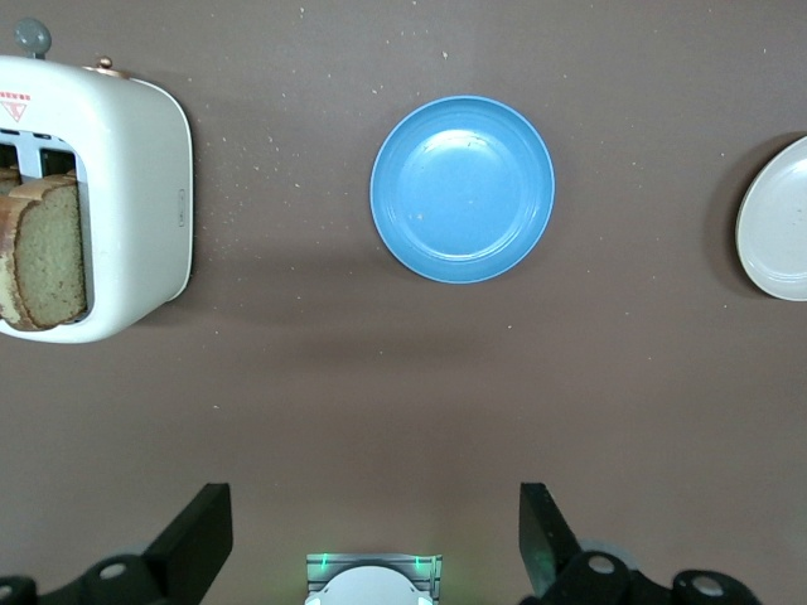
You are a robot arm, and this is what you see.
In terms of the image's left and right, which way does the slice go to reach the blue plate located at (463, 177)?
right
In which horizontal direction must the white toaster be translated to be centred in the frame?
right
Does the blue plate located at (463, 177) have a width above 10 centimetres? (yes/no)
yes
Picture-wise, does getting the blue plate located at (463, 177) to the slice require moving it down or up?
down
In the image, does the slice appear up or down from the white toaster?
down
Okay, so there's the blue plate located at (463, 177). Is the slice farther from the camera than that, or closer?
closer
